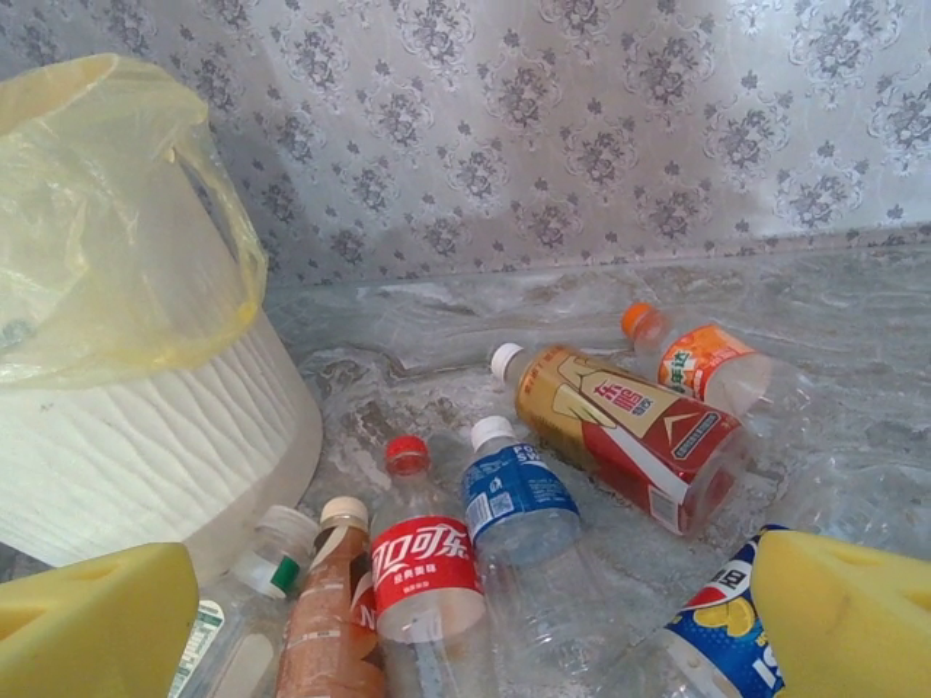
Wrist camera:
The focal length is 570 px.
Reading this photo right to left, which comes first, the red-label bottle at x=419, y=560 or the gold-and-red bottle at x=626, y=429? the gold-and-red bottle
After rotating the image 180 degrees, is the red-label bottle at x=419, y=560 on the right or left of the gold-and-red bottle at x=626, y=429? right
